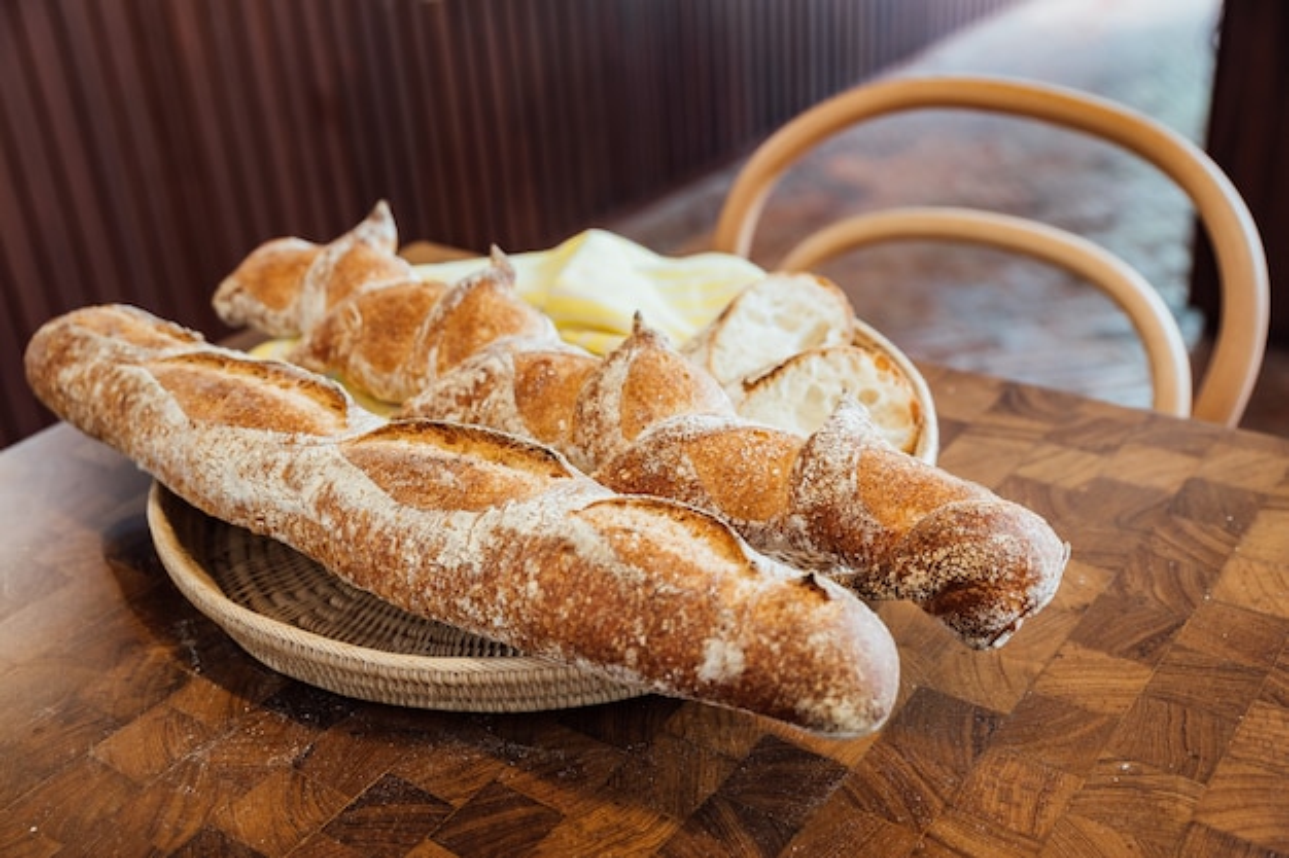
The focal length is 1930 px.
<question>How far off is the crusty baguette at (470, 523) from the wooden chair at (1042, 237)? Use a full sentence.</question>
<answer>As the crow flies, the wooden chair at (1042, 237) to the crusty baguette at (470, 523) is 0.614 metres.</answer>
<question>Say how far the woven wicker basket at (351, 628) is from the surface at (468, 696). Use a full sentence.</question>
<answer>The distance separating the woven wicker basket at (351, 628) and the surface at (468, 696) is roughly 0.101 metres.</answer>
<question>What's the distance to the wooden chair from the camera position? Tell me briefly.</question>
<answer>The scene depth at the wooden chair is 1.358 metres.</answer>
